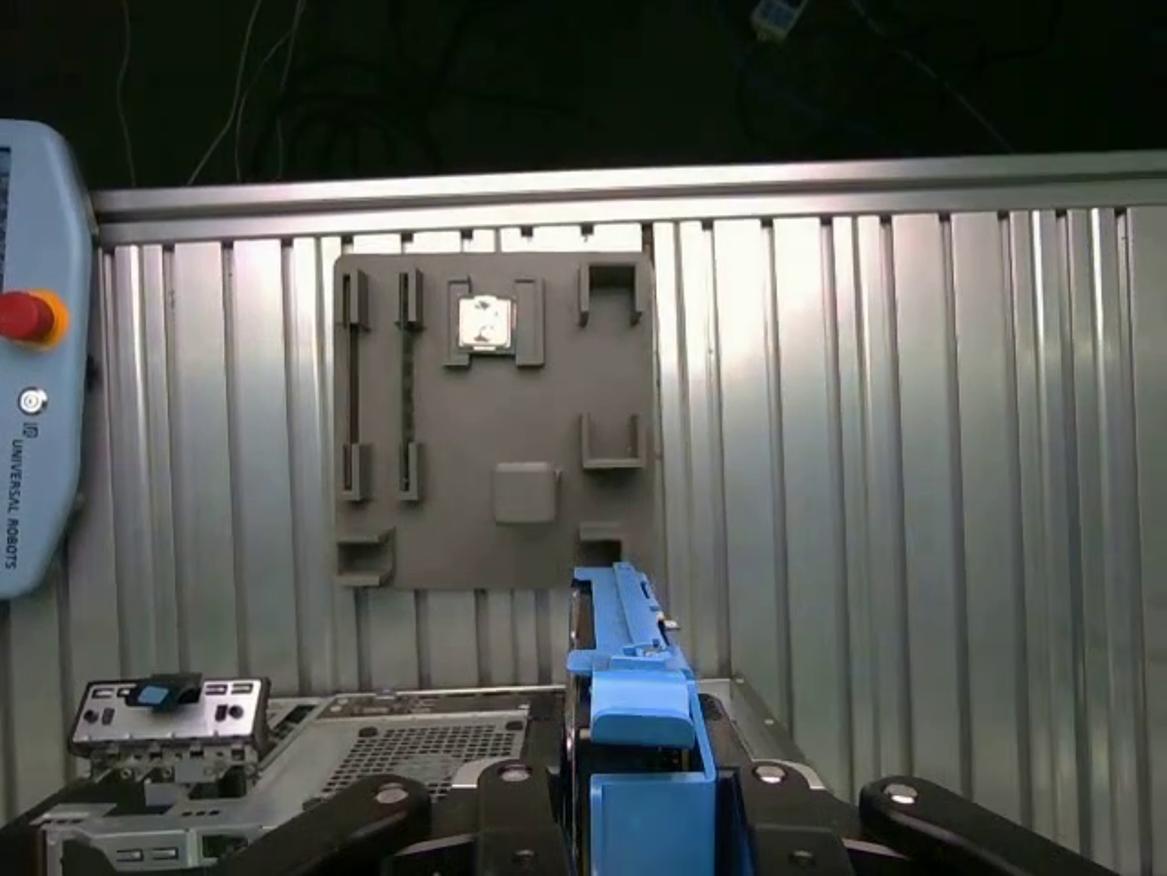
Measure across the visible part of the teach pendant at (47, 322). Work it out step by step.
True span ≈ 27.9 cm
Endpoints: (47, 126), (47, 573)
Span in pixels = 573 - 126 = 447 px
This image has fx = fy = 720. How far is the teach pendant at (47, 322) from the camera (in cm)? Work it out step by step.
Depth = focal length × true span / span in pixels = 720 × 27.9 / 447 = 44.9 cm
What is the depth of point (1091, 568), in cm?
48.1
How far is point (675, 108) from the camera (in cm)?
132.3
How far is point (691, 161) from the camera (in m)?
1.326
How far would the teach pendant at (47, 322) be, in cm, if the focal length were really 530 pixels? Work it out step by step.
Depth = focal length × true span / span in pixels = 530 × 27.9 / 447 = 33.1 cm
